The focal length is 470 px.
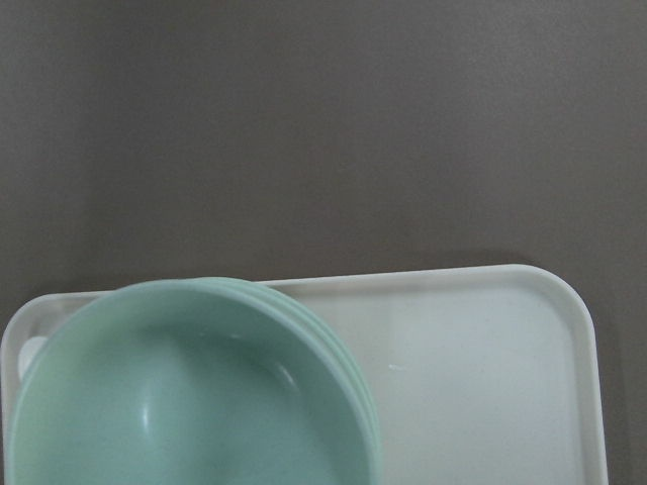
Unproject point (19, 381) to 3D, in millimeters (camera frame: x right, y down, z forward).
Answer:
(-174, 80, 266)

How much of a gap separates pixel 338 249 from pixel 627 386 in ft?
0.51

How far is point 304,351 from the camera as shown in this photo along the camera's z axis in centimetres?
21.7

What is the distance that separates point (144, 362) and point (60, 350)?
0.04m

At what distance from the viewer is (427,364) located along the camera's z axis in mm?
234

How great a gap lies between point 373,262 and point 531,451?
0.12 metres

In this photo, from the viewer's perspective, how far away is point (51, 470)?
18.2 centimetres

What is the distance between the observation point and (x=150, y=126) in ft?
0.87

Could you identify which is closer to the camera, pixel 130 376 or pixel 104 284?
pixel 130 376

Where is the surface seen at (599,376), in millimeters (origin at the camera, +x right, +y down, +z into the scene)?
(132, 65, 224)

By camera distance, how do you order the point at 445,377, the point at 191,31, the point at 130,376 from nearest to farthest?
the point at 130,376, the point at 445,377, the point at 191,31

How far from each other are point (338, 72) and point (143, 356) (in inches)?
6.77

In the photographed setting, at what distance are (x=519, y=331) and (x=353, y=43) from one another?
0.562ft

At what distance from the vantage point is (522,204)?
233 mm

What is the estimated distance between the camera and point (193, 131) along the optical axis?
0.26 m

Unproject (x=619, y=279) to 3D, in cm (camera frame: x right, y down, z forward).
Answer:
(14.2, 1.9, 22.5)

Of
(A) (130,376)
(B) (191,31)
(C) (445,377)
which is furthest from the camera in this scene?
(B) (191,31)

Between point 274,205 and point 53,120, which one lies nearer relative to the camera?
point 274,205

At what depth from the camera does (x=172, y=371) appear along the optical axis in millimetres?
214

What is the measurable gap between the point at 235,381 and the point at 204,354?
0.77 inches

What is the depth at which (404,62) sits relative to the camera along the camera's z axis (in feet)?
0.81

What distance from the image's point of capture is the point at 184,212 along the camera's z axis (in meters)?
0.26

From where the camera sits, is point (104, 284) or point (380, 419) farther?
point (104, 284)
